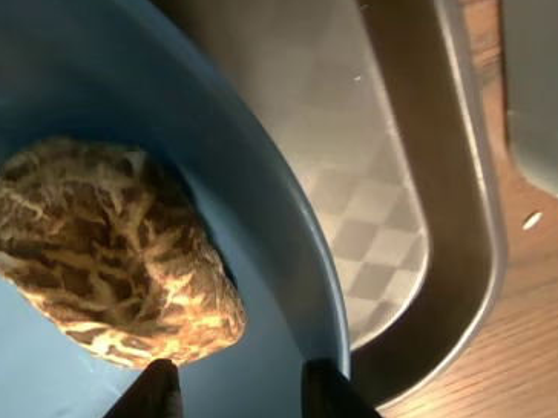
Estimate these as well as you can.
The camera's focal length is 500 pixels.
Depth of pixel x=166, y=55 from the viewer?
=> Pixel x=166, y=55 sits 9.4 cm from the camera.
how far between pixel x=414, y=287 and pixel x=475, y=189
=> Going straight from pixel x=414, y=287 to pixel x=475, y=189 covers 3.6 cm.
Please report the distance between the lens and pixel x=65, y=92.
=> As far as I can tell, pixel x=65, y=92 is 9.4 cm from the camera.
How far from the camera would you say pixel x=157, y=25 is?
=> The camera is separated from pixel x=157, y=25 by 9.1 cm.
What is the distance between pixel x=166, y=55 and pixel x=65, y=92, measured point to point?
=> The distance of pixel x=166, y=55 from pixel x=65, y=92 is about 2.1 cm.
